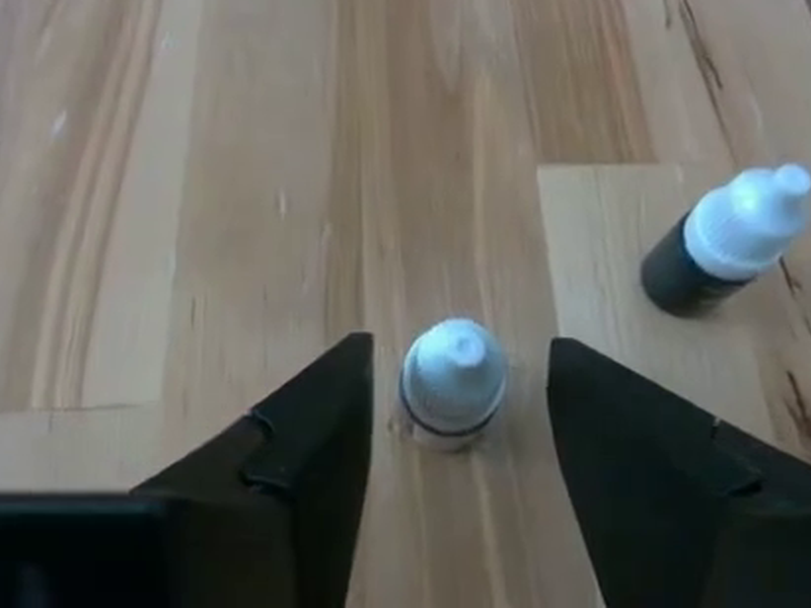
The estimated width of the white cap located at <750, 216> is 1.6 centimetres.
The length of the white cap located at <750, 216> is about 2.6 centimetres.
